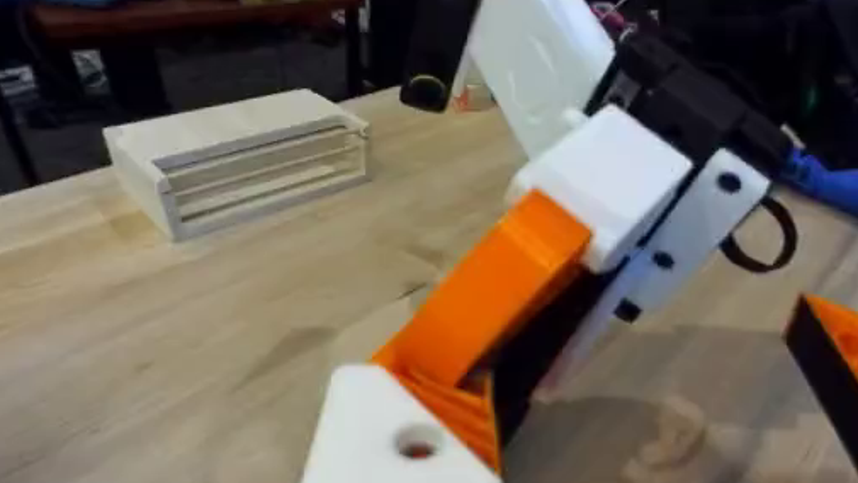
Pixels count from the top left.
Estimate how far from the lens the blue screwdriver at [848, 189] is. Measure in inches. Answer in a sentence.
The camera is separated from the blue screwdriver at [848, 189] by 23.7 inches.
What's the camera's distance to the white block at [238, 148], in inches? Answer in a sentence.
The camera sees the white block at [238, 148] at a depth of 19.9 inches.
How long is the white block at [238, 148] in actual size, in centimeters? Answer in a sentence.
End to end, the white block at [238, 148] spans about 19.7 centimeters.
